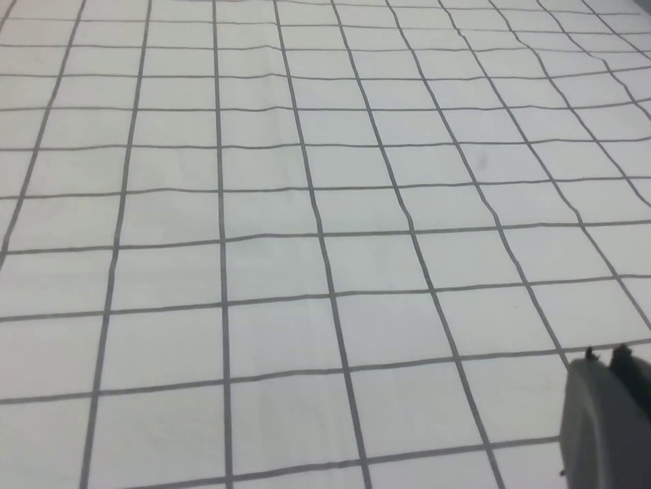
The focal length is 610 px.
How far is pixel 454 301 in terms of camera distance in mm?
281

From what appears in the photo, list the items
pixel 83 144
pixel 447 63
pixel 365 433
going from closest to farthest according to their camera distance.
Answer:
1. pixel 365 433
2. pixel 83 144
3. pixel 447 63

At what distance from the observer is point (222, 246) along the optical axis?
0.975 feet

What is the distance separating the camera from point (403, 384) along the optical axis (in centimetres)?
24.6

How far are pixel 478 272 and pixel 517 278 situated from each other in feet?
0.062

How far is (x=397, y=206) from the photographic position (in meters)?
0.328

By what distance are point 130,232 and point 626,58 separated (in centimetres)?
39.8

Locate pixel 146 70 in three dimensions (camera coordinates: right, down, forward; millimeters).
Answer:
(-116, -113, 412)

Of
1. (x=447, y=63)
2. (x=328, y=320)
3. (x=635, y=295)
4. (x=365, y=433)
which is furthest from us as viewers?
(x=447, y=63)

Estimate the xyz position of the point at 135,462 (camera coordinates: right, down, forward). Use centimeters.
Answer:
(-6.6, 7.6, 21.8)

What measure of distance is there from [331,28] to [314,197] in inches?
8.12

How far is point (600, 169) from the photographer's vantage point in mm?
365

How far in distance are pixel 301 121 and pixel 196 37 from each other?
127 mm

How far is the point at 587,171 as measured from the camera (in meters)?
0.363

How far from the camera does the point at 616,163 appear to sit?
37.1cm

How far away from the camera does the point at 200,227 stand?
0.306m

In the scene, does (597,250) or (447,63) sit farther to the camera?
(447,63)

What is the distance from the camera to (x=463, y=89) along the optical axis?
42.5 cm

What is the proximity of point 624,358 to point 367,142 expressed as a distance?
28.0 cm

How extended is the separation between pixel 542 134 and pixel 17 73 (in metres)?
0.332

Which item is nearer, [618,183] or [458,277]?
[458,277]

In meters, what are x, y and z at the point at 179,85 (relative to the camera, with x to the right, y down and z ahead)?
(-0.093, -0.101, 0.402)

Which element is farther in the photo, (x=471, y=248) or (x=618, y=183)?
(x=618, y=183)
